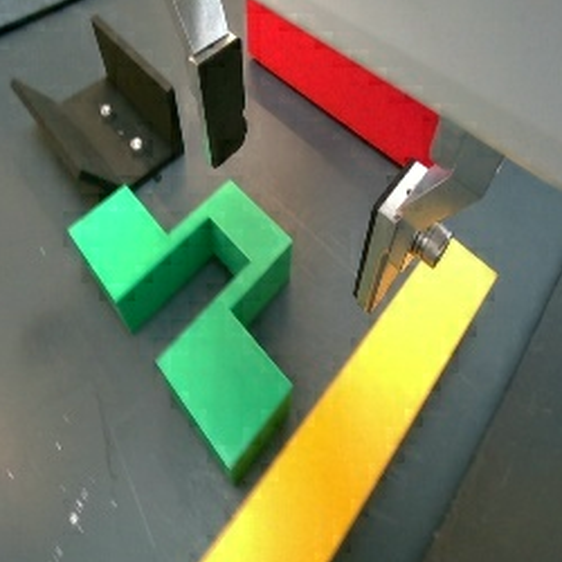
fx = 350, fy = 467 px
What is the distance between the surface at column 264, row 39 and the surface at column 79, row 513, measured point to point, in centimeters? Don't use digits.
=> thirty-three centimetres
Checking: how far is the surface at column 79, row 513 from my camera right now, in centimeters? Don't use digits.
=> eighteen centimetres
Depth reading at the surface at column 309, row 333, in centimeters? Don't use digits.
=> twenty-three centimetres
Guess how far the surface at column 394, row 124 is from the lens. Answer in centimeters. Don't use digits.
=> twenty-nine centimetres
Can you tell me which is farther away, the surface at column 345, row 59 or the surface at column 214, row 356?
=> the surface at column 345, row 59
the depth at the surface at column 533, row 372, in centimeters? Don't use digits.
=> twenty-one centimetres
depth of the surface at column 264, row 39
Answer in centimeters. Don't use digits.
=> thirty-five centimetres
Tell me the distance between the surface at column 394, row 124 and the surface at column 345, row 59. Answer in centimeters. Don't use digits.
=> six centimetres
